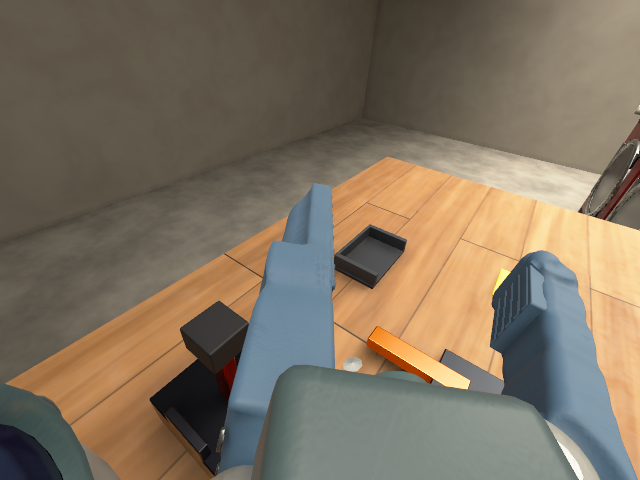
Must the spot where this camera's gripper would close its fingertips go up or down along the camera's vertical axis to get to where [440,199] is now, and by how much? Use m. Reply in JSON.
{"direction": "up", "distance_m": 0.098}

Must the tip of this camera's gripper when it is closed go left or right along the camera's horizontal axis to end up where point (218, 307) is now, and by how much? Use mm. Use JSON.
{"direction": "left", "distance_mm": 92}

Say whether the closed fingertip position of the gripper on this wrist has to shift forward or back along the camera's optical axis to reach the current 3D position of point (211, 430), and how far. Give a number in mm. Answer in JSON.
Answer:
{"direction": "forward", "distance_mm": 133}

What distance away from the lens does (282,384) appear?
0.099 feet

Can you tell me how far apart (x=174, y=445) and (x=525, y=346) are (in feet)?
1.176

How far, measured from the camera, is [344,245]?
0.615 m

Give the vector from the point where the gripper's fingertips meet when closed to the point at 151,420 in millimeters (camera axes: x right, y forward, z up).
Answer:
(-192, 182, -215)

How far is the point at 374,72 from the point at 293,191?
9.002 ft

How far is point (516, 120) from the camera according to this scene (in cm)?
343.1

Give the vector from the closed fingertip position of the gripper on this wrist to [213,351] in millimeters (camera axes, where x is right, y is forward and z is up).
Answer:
(-84, 75, -97)

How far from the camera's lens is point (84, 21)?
1.636m

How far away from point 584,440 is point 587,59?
4210 millimetres

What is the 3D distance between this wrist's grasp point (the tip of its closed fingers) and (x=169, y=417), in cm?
25.7

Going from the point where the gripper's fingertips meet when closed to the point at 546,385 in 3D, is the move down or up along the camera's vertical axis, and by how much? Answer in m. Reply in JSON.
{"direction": "down", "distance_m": 0.052}

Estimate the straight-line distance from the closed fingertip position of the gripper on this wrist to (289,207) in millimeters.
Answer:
2125

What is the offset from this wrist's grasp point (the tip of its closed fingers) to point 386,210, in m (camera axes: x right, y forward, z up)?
(0.164, 0.592, 0.061)

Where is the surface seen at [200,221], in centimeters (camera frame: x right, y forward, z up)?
(-81.9, 202.6, 12.7)

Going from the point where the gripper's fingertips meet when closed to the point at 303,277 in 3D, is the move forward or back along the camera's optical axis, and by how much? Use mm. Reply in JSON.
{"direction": "back", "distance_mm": 67}

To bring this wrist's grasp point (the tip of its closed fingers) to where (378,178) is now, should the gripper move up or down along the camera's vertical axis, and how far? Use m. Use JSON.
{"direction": "up", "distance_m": 0.174}

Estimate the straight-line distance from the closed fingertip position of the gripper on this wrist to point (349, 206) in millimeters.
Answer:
606
